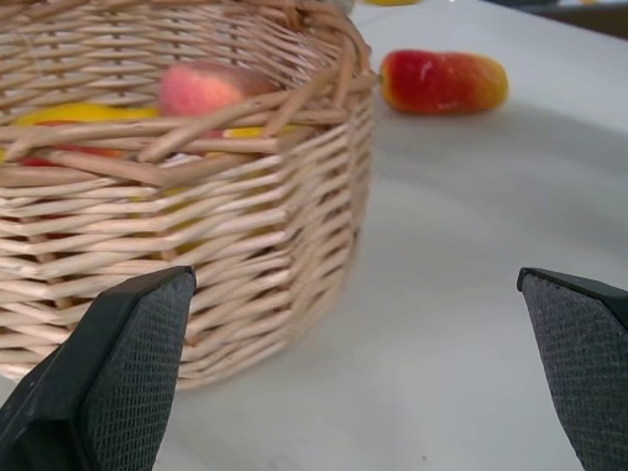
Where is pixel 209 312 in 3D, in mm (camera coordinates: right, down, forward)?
(-34, 25, 159)

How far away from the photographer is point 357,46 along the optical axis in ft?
0.634

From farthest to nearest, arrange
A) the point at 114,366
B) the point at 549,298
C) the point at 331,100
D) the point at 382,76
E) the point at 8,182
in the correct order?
the point at 382,76 > the point at 331,100 > the point at 8,182 > the point at 549,298 > the point at 114,366

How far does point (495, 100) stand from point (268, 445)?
0.333 metres

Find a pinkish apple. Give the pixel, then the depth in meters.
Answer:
[215,83], 0.245 meters

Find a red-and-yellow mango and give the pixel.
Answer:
(441, 80)

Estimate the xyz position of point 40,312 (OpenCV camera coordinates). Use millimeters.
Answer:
(-83, 23, 146)

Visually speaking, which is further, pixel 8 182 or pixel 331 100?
pixel 331 100

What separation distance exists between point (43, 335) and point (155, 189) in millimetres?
67

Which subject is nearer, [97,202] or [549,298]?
[549,298]

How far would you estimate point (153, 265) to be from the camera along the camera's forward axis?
138 millimetres

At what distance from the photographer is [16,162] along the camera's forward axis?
0.120 meters

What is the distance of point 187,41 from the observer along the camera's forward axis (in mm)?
275

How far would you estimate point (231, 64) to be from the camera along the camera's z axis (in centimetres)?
26.8

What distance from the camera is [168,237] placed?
5.37 inches

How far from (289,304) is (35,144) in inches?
4.00

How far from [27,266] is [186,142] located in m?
0.059

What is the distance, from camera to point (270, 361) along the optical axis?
0.194m

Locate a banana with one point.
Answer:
[78, 114]

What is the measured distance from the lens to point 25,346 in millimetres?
158
